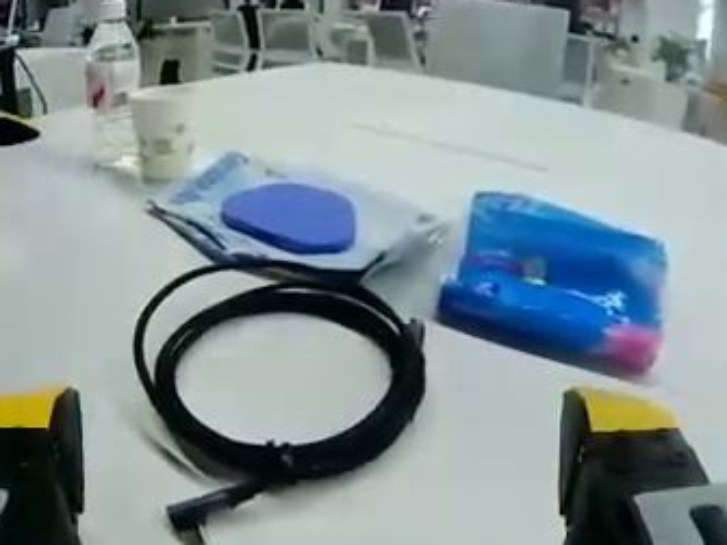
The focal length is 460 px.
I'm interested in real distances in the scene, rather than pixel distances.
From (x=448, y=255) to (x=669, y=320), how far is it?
0.559 ft

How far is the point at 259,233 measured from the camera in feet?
1.04

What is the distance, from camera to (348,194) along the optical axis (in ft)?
1.18

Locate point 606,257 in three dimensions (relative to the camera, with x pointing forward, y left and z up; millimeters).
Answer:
(244, -143, 4)

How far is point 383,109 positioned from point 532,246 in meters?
0.53

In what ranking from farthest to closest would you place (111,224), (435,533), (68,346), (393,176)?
(393,176), (111,224), (68,346), (435,533)

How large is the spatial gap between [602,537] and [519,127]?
72.4 centimetres

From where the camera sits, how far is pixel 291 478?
15.8 centimetres

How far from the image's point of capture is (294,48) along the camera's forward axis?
281.2 cm

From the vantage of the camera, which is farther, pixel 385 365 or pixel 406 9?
pixel 406 9

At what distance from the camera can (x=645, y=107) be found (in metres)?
2.53

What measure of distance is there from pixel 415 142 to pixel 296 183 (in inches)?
9.90

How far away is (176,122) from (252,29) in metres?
3.10

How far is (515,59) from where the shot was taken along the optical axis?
1285 mm

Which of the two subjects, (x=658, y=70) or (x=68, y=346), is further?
(x=658, y=70)

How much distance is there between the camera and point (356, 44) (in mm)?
2855

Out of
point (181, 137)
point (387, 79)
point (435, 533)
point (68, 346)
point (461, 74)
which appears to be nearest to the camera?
point (435, 533)

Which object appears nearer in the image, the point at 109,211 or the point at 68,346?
the point at 68,346

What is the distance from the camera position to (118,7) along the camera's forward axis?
1.155 ft

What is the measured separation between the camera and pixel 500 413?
205mm

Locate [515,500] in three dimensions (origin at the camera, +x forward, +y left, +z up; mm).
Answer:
(164, -63, -94)

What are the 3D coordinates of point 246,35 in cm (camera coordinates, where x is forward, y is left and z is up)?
(296.7, 84.2, 172.2)

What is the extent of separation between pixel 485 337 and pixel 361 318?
0.07 metres
